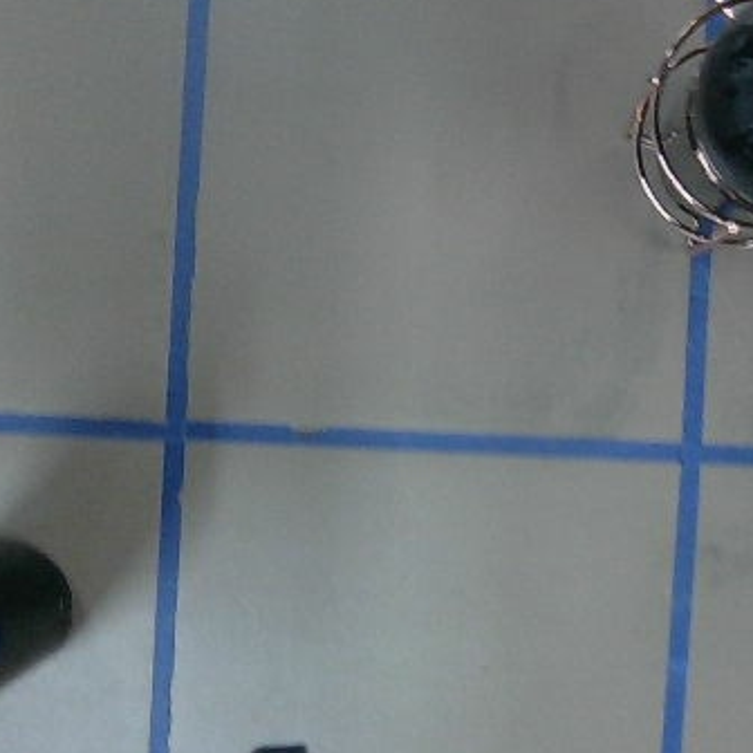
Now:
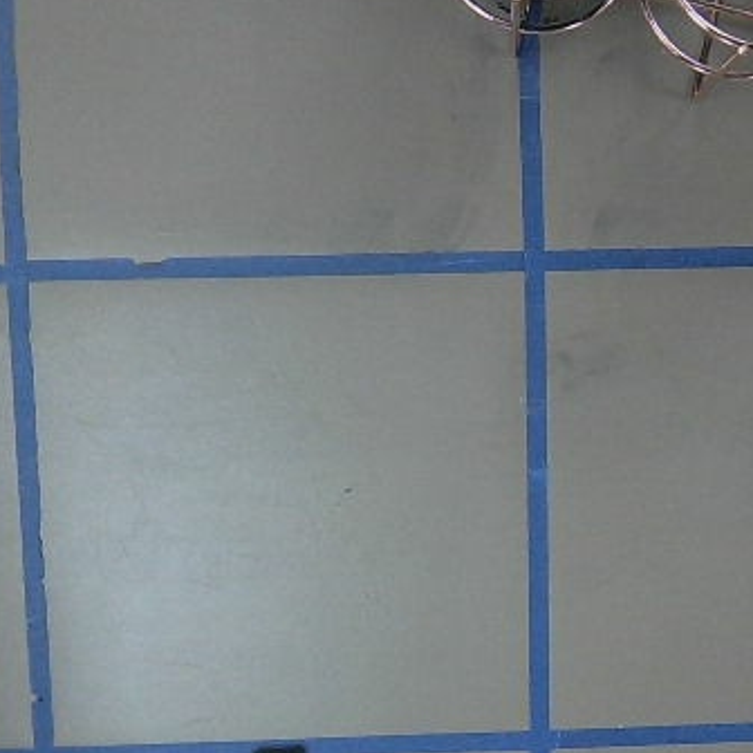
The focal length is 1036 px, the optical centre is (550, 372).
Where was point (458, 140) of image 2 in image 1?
[624, 328]
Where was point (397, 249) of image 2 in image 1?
[555, 432]
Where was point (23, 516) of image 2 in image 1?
[156, 673]
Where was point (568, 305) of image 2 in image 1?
[722, 499]
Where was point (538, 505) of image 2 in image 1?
[676, 700]
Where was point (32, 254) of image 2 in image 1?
[192, 415]
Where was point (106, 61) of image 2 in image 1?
[284, 229]
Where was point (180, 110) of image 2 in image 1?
[352, 282]
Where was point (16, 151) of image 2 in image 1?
[187, 310]
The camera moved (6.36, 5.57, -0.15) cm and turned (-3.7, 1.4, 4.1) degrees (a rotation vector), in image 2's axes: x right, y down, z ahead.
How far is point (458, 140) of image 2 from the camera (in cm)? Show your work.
In image 1: (624, 328)
Lens distortion: small
Corrected for the turn = (624, 328) rotated by (3.7, -1.4, -4.1) degrees = (593, 257)
Disparity in x = 593 - 458 = 135 px
Pixels from centre = 593 - 550 = 43 px
Depth = (focal length · move right - pixels from centre · move ahead) / disparity = (1036 · 6.36 - 43 · (-0.15)) / 135 = (6588.96 - (-6.45)) / 135 = 6595.41 / 135 = 48.9 cm
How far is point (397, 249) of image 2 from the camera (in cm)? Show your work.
In image 1: (555, 432)
Lens distortion: small
Corrected for the turn = (555, 432) rotated by (3.7, -1.4, -4.1) degrees = (532, 365)
Disparity in x = 532 - 397 = 135 px
Pixels from centre = 532 - 550 = -18 px
Depth = (focal length · move right - pixels from centre · move ahead) / disparity = (1036 · 6.36 - (-18) · (-0.15)) / 135 = (6588.96 - 2.7) / 135 = 6586.26 / 135 = 48.8 cm
